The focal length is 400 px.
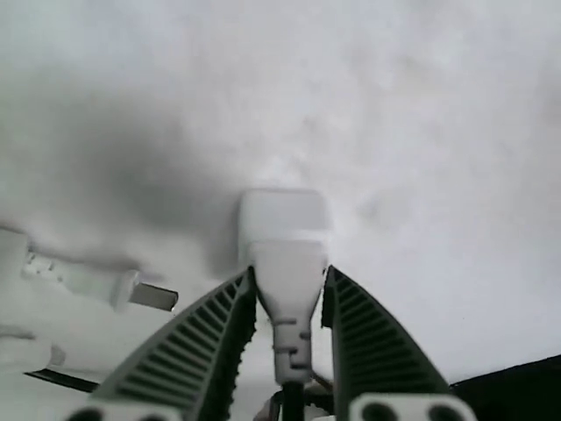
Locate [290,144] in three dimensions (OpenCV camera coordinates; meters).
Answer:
(0.005, -0.017, 0.111)

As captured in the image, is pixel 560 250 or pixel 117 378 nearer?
pixel 117 378

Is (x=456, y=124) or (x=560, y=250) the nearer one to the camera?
(x=456, y=124)

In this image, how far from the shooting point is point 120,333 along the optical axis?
0.19 meters

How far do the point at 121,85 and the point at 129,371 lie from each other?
6.5 cm

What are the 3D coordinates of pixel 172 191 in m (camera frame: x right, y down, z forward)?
(-0.031, -0.005, 0.122)

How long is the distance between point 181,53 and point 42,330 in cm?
14.9

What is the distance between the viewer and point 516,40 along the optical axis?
0.09 m

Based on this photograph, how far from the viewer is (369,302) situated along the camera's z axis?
0.11 m

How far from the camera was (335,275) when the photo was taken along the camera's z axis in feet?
0.40

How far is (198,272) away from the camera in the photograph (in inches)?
6.14

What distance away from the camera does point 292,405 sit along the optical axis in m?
0.11

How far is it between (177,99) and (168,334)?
0.188ft

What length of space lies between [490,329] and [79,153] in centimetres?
22.1

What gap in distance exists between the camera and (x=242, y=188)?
12.2cm

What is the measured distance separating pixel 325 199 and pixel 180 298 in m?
0.08

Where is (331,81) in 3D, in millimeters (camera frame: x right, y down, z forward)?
(15, -31, 98)

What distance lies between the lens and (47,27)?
85mm

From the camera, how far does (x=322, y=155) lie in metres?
0.11

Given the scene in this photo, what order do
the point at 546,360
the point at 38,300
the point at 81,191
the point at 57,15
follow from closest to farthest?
the point at 57,15 → the point at 81,191 → the point at 38,300 → the point at 546,360

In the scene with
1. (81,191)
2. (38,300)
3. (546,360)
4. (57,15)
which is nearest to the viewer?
(57,15)

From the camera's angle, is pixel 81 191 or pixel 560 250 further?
pixel 560 250

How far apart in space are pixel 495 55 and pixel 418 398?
3.05 inches
